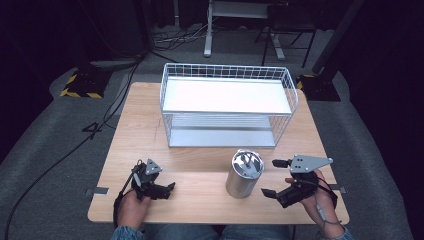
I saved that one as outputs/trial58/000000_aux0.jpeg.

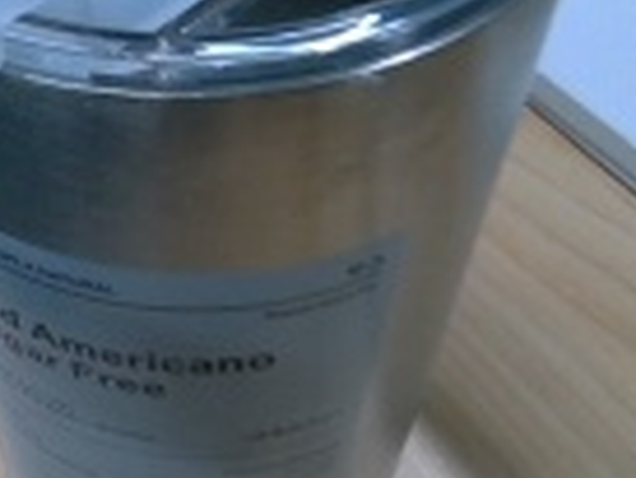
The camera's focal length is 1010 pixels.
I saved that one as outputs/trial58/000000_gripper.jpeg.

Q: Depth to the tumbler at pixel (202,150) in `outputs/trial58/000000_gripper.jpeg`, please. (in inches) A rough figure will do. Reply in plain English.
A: 4 inches.
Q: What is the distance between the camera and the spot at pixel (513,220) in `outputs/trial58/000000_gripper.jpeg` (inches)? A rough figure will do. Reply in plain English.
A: Approximately 11 inches.
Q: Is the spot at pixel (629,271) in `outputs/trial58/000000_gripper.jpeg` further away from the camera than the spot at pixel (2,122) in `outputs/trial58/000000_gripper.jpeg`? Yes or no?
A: yes
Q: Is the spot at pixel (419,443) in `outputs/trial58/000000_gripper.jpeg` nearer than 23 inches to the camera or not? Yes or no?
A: yes
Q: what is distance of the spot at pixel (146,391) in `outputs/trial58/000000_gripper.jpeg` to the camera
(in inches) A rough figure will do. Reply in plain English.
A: Somewhere near 5 inches.
